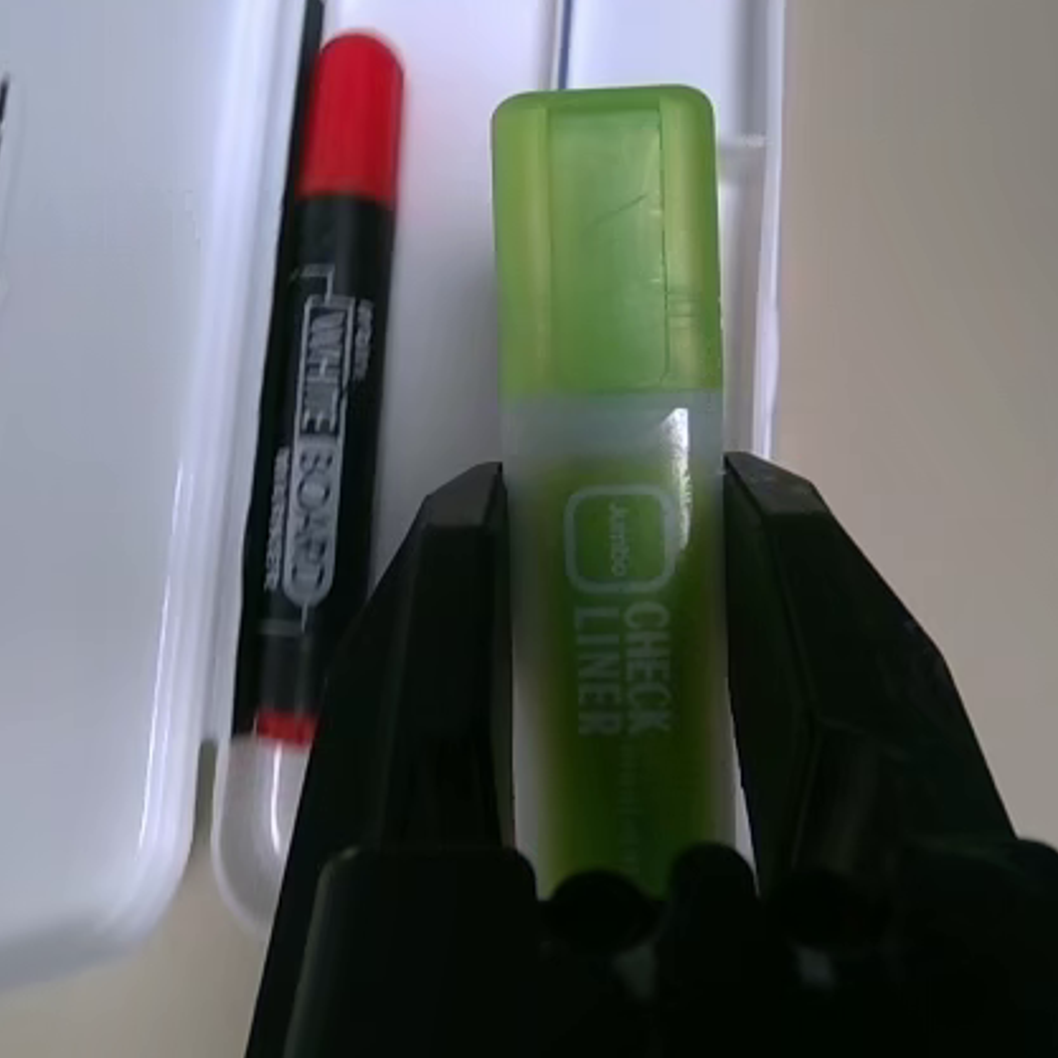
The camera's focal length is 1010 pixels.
If this photo were converted to a disparity image with closer points shown lighter, which would be lighter, the green highlighter at column 602, row 173 or the red-and-black marker at column 310, row 529?
Answer:
the green highlighter
Drawing a vertical line through the green highlighter at column 602, row 173, how many of the red-and-black marker at column 310, row 529 and the green highlighter at column 602, row 173 lie strictly to its left in the picture: none or one?
Answer:
one
Suppose a lens blur is added that grows stronger with distance from the camera. Which of the red-and-black marker at column 310, row 529 or the green highlighter at column 602, row 173 would be less blurred?
Answer:
the green highlighter
Putting the red-and-black marker at column 310, row 529 and the green highlighter at column 602, row 173 in a lunchbox without changing their sideways order in the image, on which side does the red-and-black marker at column 310, row 529 end up: right or left?
Answer:
left
